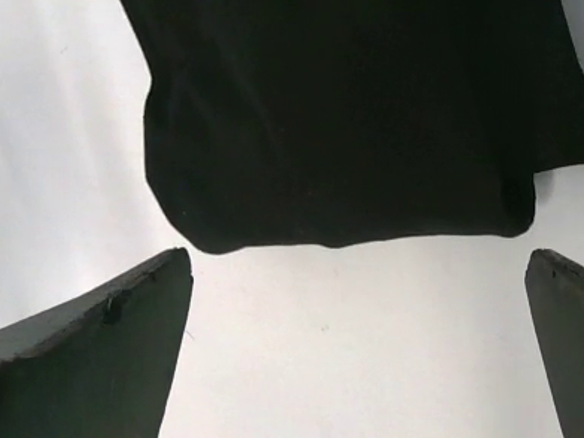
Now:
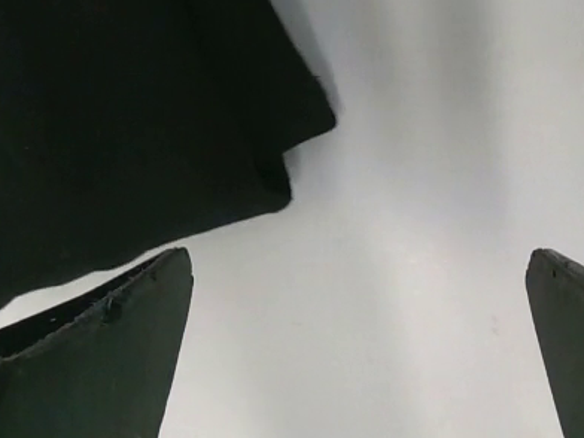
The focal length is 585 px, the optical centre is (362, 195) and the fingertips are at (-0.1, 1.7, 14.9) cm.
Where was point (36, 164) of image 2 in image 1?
[286, 142]
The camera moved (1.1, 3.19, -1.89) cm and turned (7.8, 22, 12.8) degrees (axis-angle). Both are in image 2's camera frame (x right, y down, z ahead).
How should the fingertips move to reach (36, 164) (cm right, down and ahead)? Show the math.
In image 1: (286, 142)
Lens distortion: small
Without the rotation = (286, 142) rotated by (-7.8, -22, -12.8) degrees = (32, 269)
Shift in y = 269 - 164 = 105 px
Pixels from centre = 269 - 195 = 74 px
Depth = (focal length * move down - pixels from centre * move ahead) / shift = (585 * 3.19 - 74 * (-1.89)) / 105 = (1866.15 - (-139.86)) / 105 = 2006.01 / 105 = 19.1 cm
Right of the camera: about -10.8 cm
Down from the camera: about -1.0 cm
From the fingertips = (right, down, depth) - fingertips = (-10.8, -1.0, 19.1) - (-0.1, 1.7, 14.9) = (-10.7, -2.7, 4.2) cm
Is that point where the fingertips would close? no
